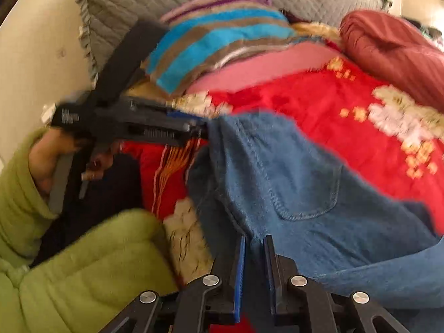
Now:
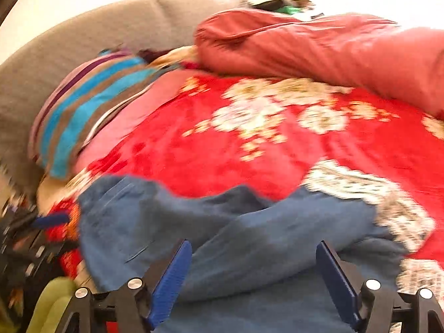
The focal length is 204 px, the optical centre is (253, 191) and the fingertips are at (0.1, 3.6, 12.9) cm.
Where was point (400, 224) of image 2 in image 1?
out of view
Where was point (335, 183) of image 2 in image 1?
out of view
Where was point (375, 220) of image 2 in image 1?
out of view
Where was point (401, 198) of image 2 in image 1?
out of view
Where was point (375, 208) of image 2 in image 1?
out of view
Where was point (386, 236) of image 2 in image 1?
out of view
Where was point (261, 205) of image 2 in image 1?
[433, 232]
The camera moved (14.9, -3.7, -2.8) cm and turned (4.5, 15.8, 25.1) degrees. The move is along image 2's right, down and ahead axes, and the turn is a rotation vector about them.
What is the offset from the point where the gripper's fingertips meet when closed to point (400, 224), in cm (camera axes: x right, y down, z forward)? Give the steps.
Same point in image 1: out of view, so can't triangulate
Depth by eye ≈ 19.5 cm
Right of the camera ≈ 17.6 cm
Down from the camera ≈ 4.0 cm
From the fingertips = (right, down, depth) - fingertips = (17.6, 4.0, 19.5) - (0.1, 3.6, 12.9) = (17.5, 0.4, 6.6) cm
Would closing now pinch that exact spot? no
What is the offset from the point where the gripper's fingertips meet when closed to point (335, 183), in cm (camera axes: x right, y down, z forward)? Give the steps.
Same point in image 1: out of view, so can't triangulate
Depth by eye ≈ 25.1 cm
Right of the camera ≈ 10.6 cm
Down from the camera ≈ -0.9 cm
From the fingertips = (right, down, depth) - fingertips = (10.6, -0.9, 25.1) - (0.1, 3.6, 12.9) = (10.5, -4.5, 12.2) cm
Would closing now pinch that exact spot? no
